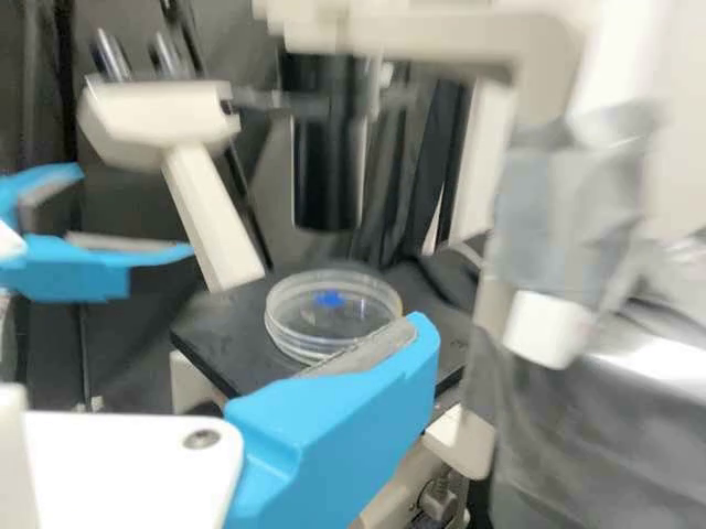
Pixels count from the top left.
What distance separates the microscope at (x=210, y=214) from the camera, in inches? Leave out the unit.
16.6
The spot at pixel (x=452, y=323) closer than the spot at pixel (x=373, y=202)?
Yes
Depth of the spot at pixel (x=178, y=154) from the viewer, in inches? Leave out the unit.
16.9
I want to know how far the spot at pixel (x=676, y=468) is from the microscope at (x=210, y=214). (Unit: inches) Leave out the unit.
14.4
